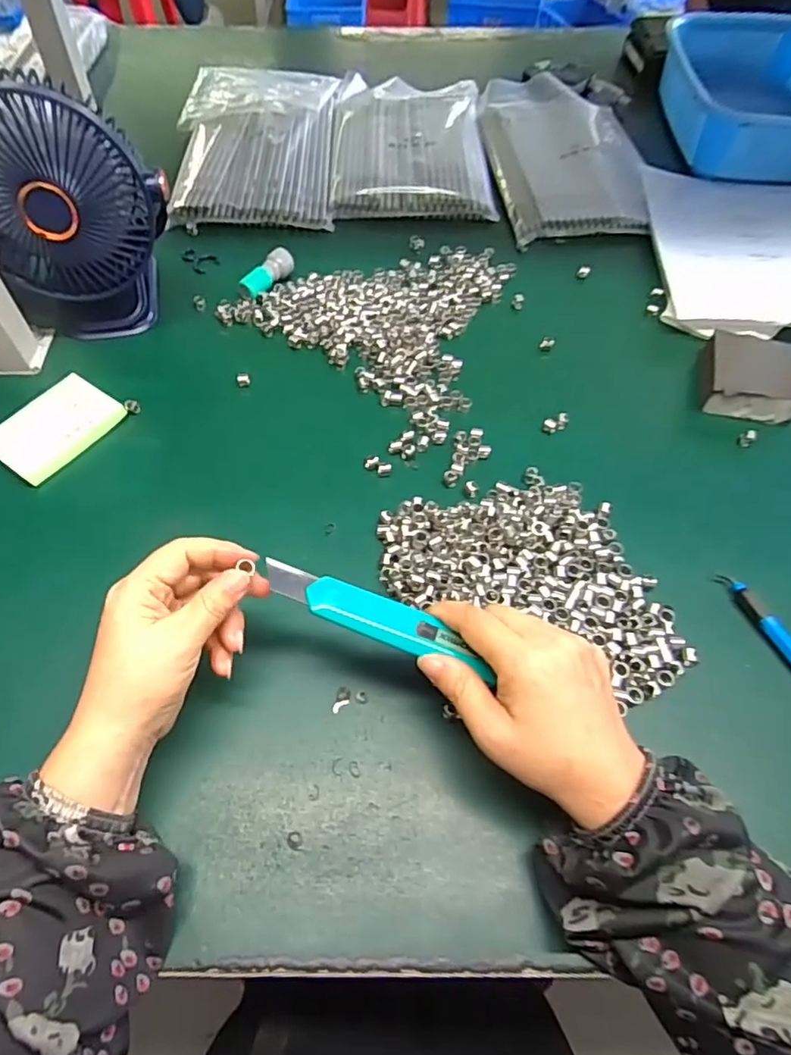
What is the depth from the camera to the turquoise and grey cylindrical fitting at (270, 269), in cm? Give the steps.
Edges: (247, 294), (291, 253)
Physical size across the view ≈ 5.7 cm
Size in pixels = √((291 − 247)² + (294 − 253)²) = 60 px
Focal length ≈ 570 px
Distance from the camera = focal length × physical size ÷ size in pixels = 570 × 5.7 ÷ 60 = 54.1 cm
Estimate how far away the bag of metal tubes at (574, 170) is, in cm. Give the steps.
Edges: (550, 71), (573, 237)
Physical size across the view ≈ 20.0 cm
Size in pixels = √((573 − 550)² + (237 − 71)²) = 168 px
Distance from the camera = focal length × physical size ÷ size in pixels = 570 × 20.0 ÷ 168 = 67.9 cm
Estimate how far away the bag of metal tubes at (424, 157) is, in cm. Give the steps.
Edges: (329, 203), (496, 204)
Physical size across the view ≈ 20.4 cm
Size in pixels = √((496 − 329)² + (204 − 203)²) = 167 px
Distance from the camera = focal length × physical size ÷ size in pixels = 570 × 20.4 ÷ 167 = 69.6 cm
